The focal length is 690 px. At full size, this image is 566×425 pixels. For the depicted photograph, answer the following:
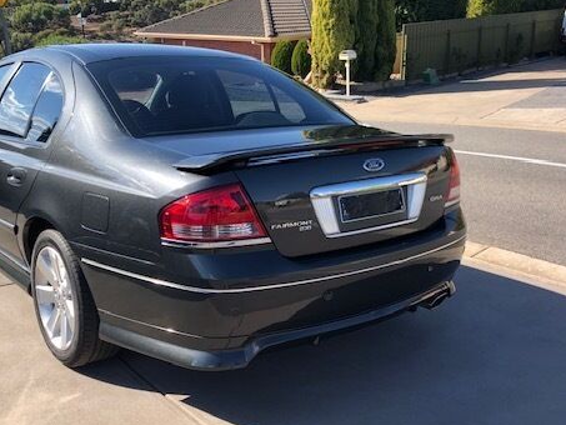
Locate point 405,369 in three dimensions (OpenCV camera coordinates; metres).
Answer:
(0.63, 0.81, 3.58)

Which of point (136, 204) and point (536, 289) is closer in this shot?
point (136, 204)

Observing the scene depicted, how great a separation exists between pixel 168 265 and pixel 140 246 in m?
0.17

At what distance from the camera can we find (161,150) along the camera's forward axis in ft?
10.3

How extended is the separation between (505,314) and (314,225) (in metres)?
1.83

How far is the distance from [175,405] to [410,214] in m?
1.44

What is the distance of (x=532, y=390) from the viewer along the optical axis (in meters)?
3.35

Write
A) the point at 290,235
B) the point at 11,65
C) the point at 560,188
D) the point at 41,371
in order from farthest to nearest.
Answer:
the point at 560,188, the point at 11,65, the point at 41,371, the point at 290,235

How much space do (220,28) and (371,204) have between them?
31.2m

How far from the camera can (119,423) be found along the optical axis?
3.13 metres

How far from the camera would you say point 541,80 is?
19.3 metres

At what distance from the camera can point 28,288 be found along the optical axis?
12.9ft

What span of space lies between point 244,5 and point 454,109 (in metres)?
22.0

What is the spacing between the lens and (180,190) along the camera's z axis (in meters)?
2.85

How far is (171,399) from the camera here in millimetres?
3338

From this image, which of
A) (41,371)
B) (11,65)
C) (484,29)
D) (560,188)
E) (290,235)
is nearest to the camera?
(290,235)

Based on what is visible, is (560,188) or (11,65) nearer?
(11,65)

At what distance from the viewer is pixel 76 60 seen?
3.85 metres

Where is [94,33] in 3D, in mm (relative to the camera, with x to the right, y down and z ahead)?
(-16653, -15822, 60929)

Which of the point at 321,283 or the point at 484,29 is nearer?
the point at 321,283

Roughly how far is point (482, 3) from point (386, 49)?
29.6ft

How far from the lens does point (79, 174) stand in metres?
3.32

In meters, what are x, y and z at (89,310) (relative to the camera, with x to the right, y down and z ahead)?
(-0.93, 0.47, 3.33)
